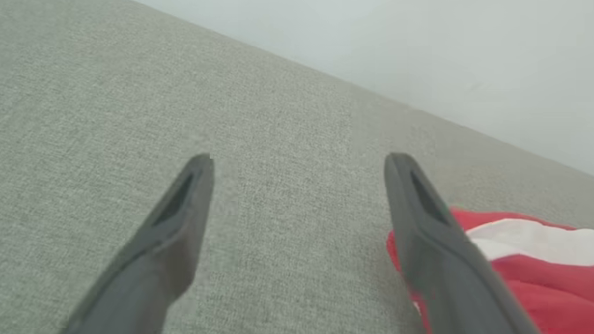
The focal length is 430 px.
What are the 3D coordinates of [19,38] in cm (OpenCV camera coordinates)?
(-18.9, -8.8, 28.3)

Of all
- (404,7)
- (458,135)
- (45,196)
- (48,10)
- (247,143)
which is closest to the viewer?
(45,196)

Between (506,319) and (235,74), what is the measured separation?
11.98 inches

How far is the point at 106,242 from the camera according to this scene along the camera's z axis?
0.611 feet

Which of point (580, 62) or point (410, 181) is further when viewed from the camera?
point (580, 62)

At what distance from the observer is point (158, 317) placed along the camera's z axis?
0.07m

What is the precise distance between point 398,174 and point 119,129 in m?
0.19

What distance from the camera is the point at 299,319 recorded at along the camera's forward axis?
0.19 m

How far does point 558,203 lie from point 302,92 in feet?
0.78

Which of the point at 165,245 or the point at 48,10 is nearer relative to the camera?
the point at 165,245

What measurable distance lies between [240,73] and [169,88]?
0.07 meters

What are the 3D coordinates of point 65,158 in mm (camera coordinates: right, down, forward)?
(-117, -4, 213)

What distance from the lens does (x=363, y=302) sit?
0.678 ft

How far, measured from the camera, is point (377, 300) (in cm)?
21.1

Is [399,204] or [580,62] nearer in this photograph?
[399,204]

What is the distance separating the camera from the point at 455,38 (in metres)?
0.56

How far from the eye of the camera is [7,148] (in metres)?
0.21

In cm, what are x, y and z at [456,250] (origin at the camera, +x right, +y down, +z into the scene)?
(2.9, 1.5, 7.7)

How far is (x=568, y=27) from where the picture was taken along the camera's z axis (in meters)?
0.54

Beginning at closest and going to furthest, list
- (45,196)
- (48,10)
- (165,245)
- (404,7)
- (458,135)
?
(165,245) → (45,196) → (48,10) → (458,135) → (404,7)

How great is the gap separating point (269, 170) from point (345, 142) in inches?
3.08

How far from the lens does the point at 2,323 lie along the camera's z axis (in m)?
0.15

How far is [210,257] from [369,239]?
0.300 ft
